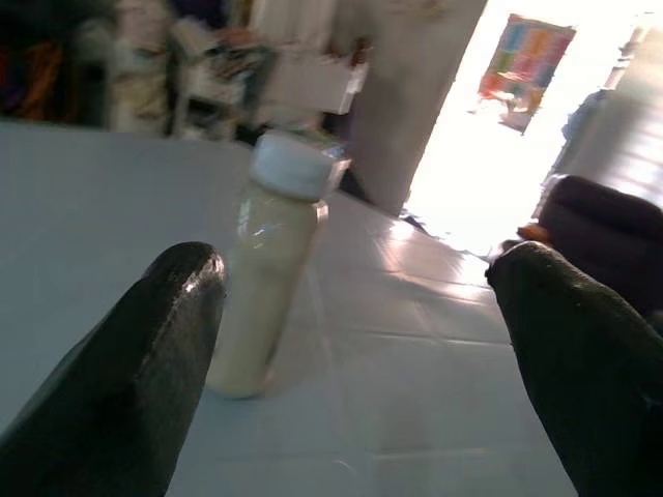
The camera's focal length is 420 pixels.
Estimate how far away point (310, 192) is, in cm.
19.3
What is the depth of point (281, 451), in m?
0.219
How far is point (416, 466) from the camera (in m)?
0.242
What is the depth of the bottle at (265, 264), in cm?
21.3
